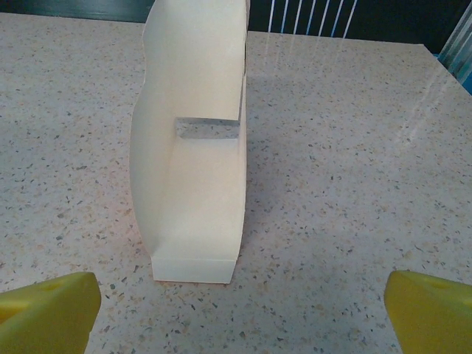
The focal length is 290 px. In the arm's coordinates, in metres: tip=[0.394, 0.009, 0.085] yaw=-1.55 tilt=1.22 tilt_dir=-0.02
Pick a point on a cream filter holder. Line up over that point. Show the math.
Cream filter holder: pixel (195, 147)
Going straight down, the gripper lands at: (228, 348)
Error right in the picture: about -0.030 m
Error up in the picture: about 0.147 m
Picture right, in the arm's axes = (cos(yaw), sin(yaw)) = (cos(-1.55), sin(-1.55)) = (0.021, -1.000)
Picture up, in the arm's axes = (-sin(yaw), cos(yaw)) = (1.000, 0.021)
Move = error right * picture right + error up * picture up = -0.030 * (0.021, -1.000) + 0.147 * (1.000, 0.021) = (0.146, 0.033) m
Goal = tip + move = (0.394, 0.009) + (0.146, 0.033) = (0.540, 0.042) m
Distance to move = sqrt(0.146^2 + 0.033^2) = 0.150 m
Lined up before the move (within 0.02 m)? 0.150 >= 0.02, so no
